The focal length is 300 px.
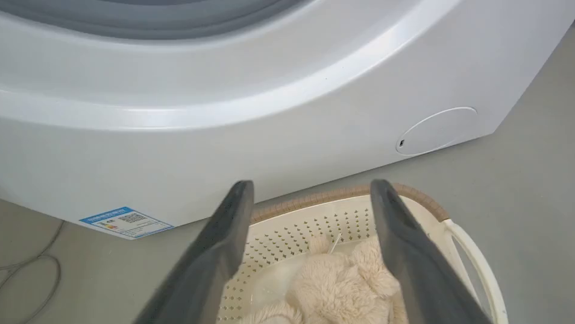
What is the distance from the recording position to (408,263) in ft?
0.222

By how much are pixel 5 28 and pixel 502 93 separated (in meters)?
0.460

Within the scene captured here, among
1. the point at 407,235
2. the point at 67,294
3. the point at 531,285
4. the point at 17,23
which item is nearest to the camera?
the point at 407,235

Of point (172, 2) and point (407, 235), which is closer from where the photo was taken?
point (407, 235)

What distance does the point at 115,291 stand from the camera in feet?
1.658

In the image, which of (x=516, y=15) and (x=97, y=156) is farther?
(x=97, y=156)

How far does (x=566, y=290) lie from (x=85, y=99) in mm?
587

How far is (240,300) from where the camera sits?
415mm

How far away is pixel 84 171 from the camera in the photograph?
0.324 meters

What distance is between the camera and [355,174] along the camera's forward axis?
1.549 feet

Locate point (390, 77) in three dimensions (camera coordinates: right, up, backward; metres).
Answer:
(0.097, 0.080, -0.273)

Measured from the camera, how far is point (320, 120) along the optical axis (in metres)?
0.314

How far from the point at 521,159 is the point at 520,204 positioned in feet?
0.260

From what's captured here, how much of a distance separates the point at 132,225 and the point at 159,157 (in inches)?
7.65

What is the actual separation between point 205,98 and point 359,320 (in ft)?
0.872

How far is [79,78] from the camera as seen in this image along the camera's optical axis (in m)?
0.254

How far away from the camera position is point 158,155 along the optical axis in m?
0.323

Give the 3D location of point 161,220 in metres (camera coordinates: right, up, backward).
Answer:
(-0.191, -0.090, -0.467)

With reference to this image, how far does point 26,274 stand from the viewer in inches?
22.25

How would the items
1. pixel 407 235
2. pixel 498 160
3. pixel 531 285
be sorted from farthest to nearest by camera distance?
pixel 498 160, pixel 531 285, pixel 407 235

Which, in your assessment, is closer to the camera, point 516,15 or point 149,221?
point 516,15

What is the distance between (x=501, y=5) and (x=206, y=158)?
0.314 meters

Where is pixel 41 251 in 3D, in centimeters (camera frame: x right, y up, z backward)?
(-46.0, -16.7, -58.0)
